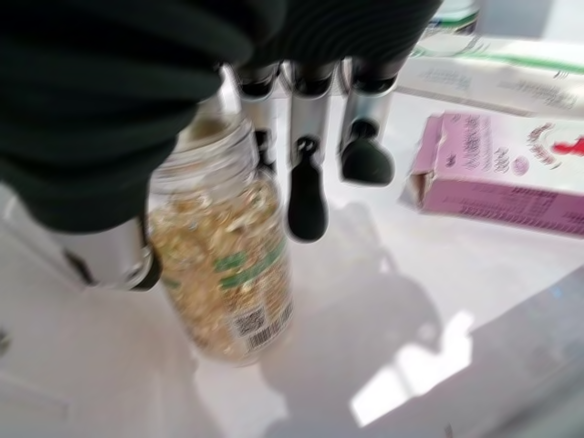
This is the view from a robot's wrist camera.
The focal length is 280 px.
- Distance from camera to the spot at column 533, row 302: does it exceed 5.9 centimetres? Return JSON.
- {"value": true}
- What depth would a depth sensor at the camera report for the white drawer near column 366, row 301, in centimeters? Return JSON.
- {"value_cm": 15.5}
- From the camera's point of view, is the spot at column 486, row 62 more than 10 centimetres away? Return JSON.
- {"value": true}
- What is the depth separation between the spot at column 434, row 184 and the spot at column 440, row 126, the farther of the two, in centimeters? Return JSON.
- {"value_cm": 2.8}
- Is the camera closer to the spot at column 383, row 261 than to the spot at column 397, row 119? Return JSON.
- {"value": true}
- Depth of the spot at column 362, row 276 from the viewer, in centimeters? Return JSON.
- {"value_cm": 16.5}
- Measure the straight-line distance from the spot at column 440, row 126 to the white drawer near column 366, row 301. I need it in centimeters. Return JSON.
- {"value_cm": 13.3}
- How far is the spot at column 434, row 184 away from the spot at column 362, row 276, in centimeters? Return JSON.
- {"value_cm": 7.0}
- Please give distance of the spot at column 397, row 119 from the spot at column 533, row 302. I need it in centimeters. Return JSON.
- {"value_cm": 18.4}
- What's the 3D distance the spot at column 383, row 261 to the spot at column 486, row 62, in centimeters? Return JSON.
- {"value_cm": 20.4}
